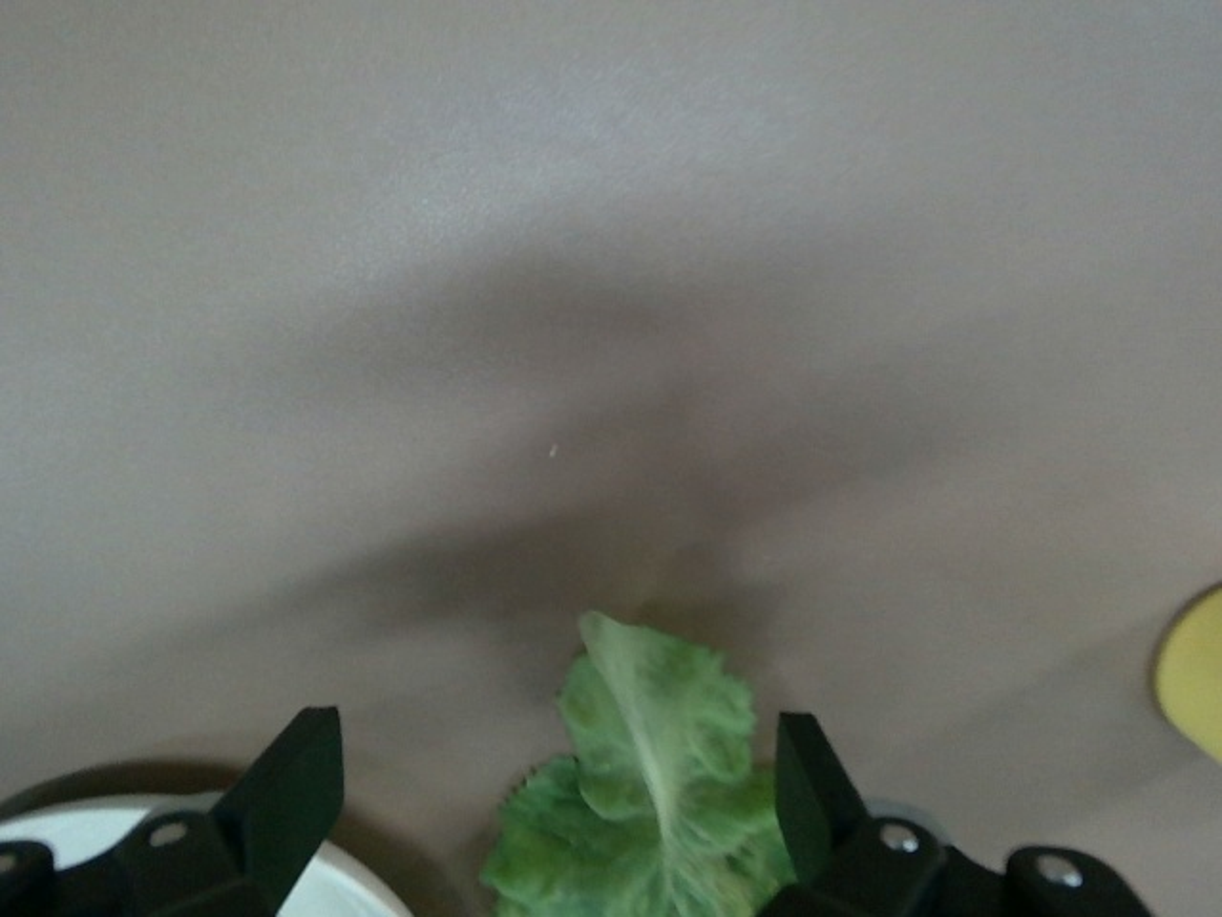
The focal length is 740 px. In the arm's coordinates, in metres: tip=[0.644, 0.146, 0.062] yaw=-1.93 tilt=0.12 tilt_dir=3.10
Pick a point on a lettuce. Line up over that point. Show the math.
Lettuce: at (652, 822)
Where the gripper would land: (570, 600)
Offset right in the image ≈ 0.025 m
Offset up in the image ≈ -0.074 m
Image right, in the arm's axes = (cos(yaw), sin(yaw)) = (cos(-1.93), sin(-1.93)) = (-0.352, -0.936)
Image up, in the arm's axes = (-sin(yaw), cos(yaw)) = (0.936, -0.352)
Move = offset right * image right + offset up * image up = 0.025 * (-0.352, -0.936) + (-0.074) * (0.936, -0.352) = (-0.078, 0.003) m
Goal = tip + move = (0.644, 0.146) + (-0.078, 0.003) = (0.566, 0.149) m
Length of the move = sqrt((-0.078)^2 + 0.003^2) = 0.078 m
Lined up before the move (within 0.02 m)? 0.078 >= 0.02, so no
